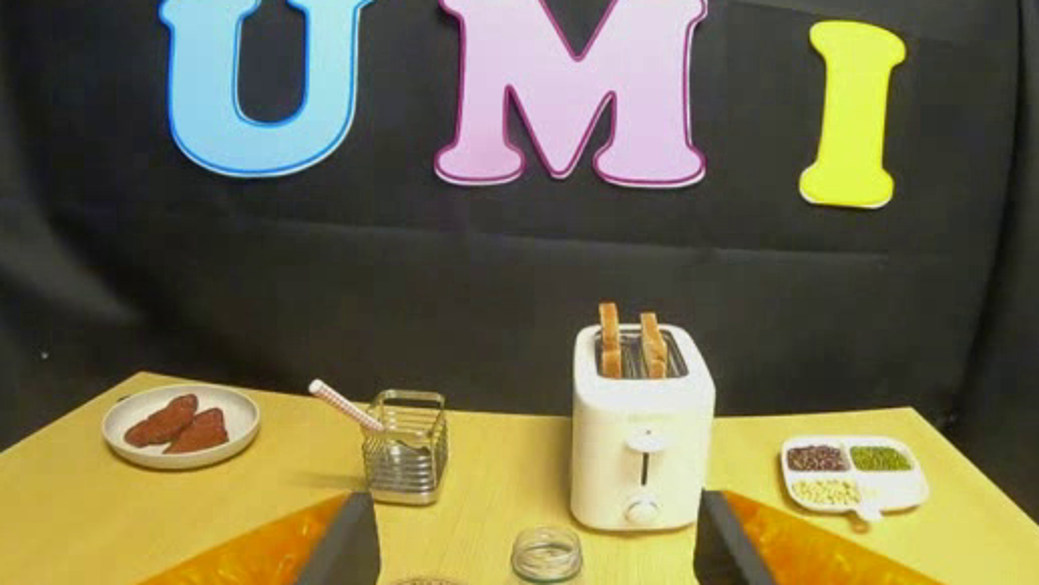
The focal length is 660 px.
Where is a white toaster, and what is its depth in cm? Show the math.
Position in the image: (638, 415)
Edges: (573, 427), (710, 427)
Span in the image = 710 - 573 = 137 px
Physical span ≈ 11.5 cm
Depth = focal length × physical span / span in the image = 660 × 11.5 / 137 = 55.4 cm
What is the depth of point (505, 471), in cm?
67.2
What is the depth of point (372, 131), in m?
0.810
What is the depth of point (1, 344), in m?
0.843
